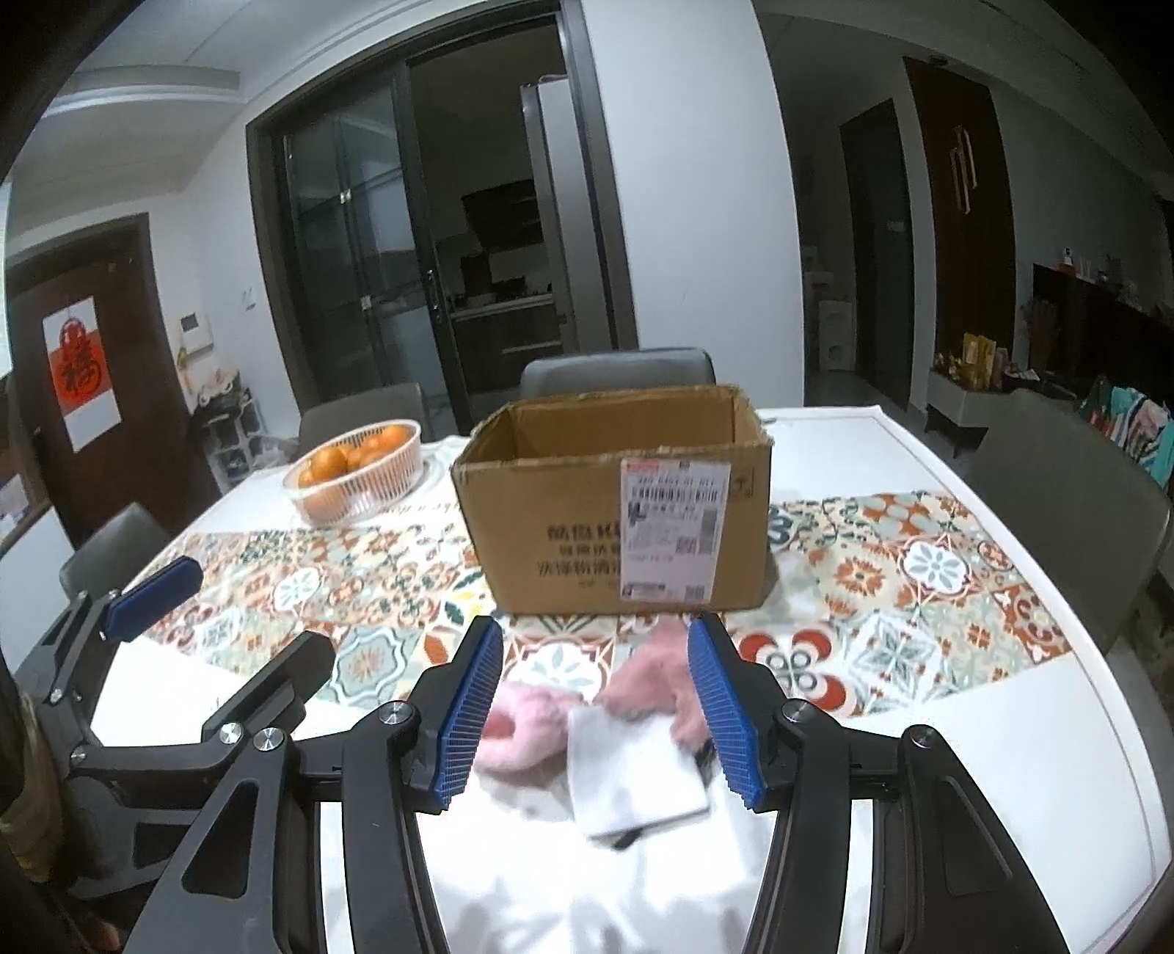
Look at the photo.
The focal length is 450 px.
**Question:** Determine whether the open cardboard box seen at 613,505 or the white folded cloth seen at 634,767 is closer to the camera.
**Answer:** the white folded cloth

**Question:** Width of the open cardboard box seen at 613,505 greater than 40cm? Reply YES or NO.
**Answer:** NO

